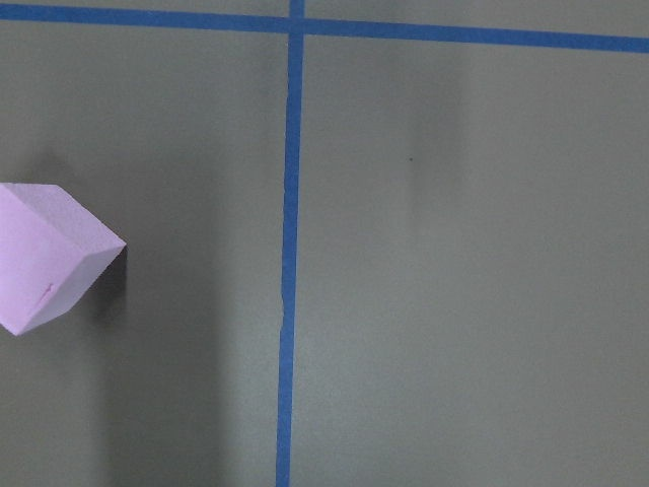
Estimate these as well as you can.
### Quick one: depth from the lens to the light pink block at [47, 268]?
around 25.5 centimetres

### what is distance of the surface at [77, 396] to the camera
around 32.6 centimetres

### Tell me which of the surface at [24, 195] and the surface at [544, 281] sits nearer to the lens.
the surface at [24, 195]

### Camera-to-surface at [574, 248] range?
around 33.2 centimetres

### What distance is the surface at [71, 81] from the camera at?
around 30.6 centimetres

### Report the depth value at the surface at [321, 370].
around 33.2 centimetres

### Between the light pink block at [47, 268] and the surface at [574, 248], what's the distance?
around 33.8 centimetres

